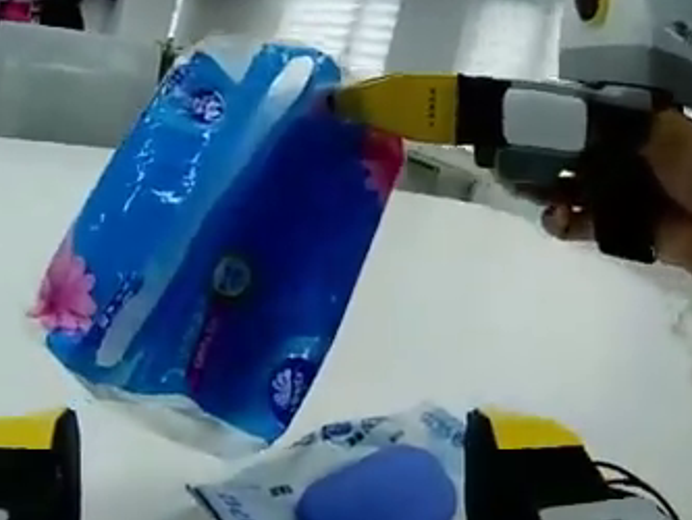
With the gripper opened to 20cm, will the soft blue plastic tissue pack seen at (204, 267) fit between the fingers? Return JSON. Answer: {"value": true}
